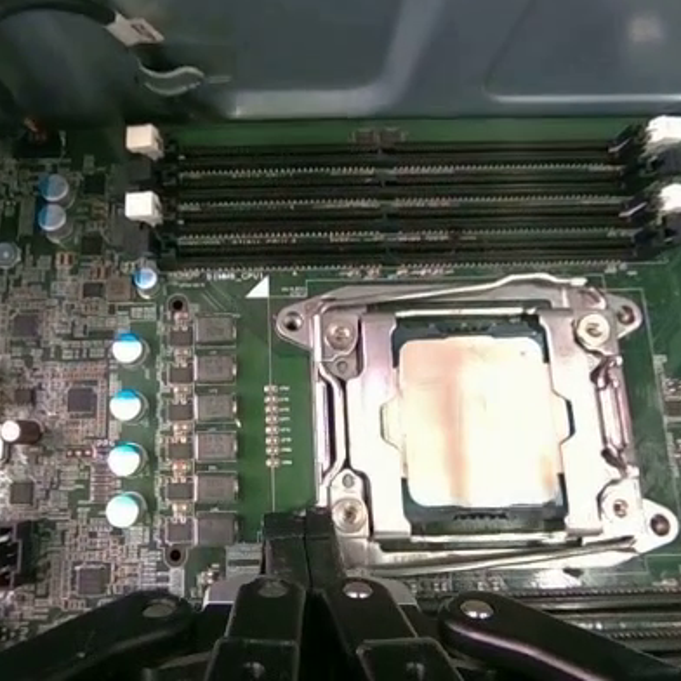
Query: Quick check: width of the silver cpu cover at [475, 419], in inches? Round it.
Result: roughly 3 inches
